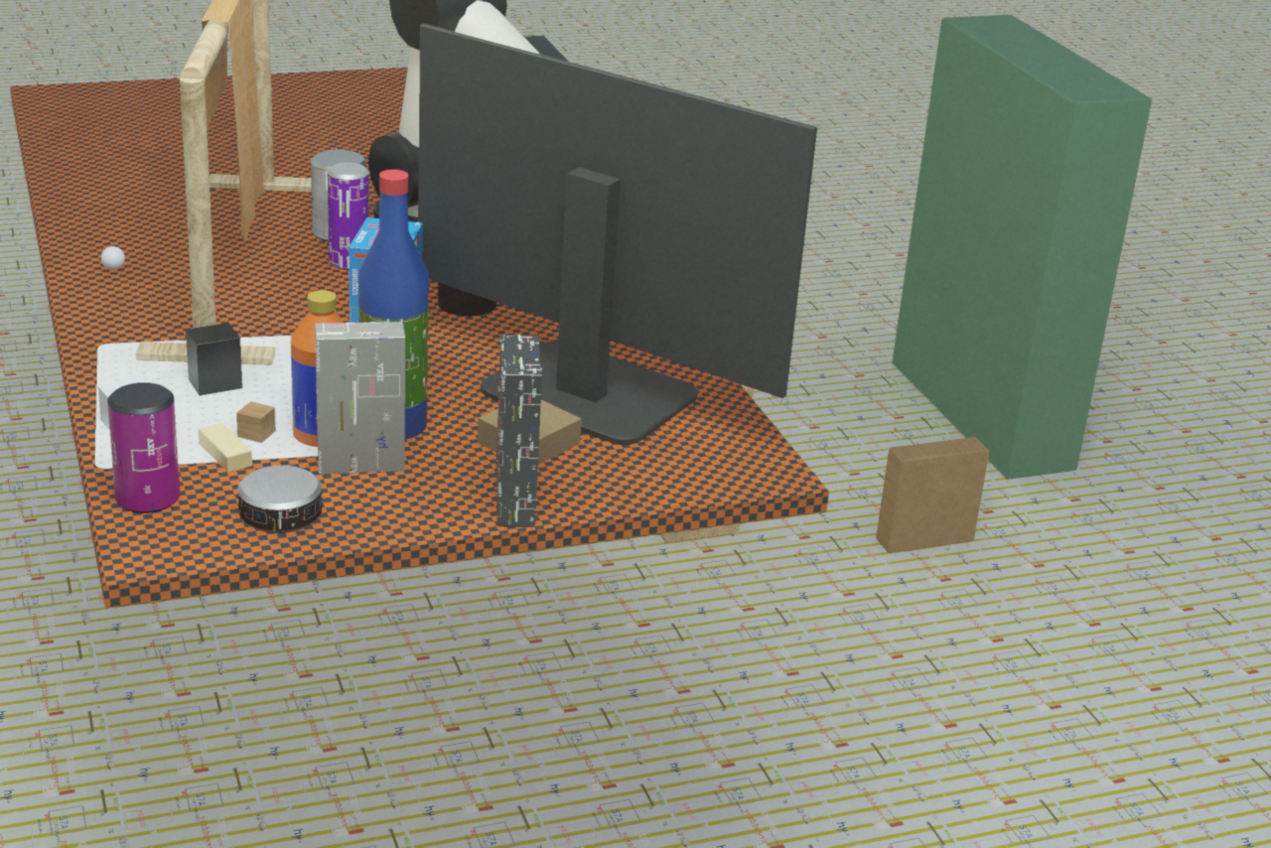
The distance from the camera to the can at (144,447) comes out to 1.9 m.
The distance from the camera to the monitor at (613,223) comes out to 2.1 m.
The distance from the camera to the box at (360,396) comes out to 2.0 m.
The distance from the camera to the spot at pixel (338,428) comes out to 2.0 m.
